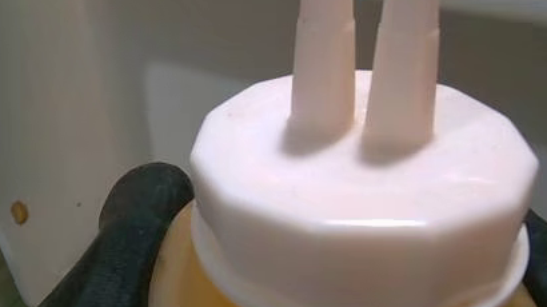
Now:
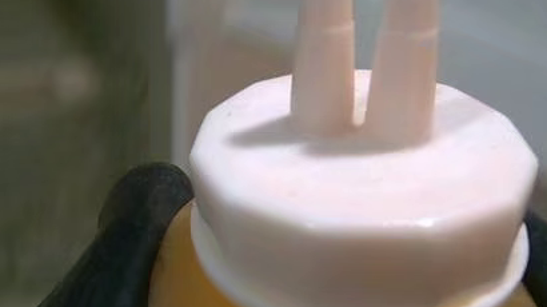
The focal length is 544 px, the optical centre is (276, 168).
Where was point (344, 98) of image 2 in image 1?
on the gripper
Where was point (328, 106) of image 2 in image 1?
moved
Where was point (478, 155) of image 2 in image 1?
on the gripper
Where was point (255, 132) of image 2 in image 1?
moved
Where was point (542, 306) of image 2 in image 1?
on the gripper
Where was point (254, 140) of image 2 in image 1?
moved
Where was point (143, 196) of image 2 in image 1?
on the gripper
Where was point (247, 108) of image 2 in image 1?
on the gripper
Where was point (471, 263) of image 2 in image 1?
on the gripper
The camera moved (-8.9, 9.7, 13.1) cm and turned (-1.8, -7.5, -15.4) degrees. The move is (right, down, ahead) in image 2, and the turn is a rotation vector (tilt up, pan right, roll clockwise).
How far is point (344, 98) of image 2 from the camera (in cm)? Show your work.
Same point in image 1: it moves with the camera, so can't triangulate
Depth: about 6.2 cm
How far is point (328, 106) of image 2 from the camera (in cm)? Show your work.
Same point in image 1: it moved, so can't triangulate
Depth: about 6.2 cm
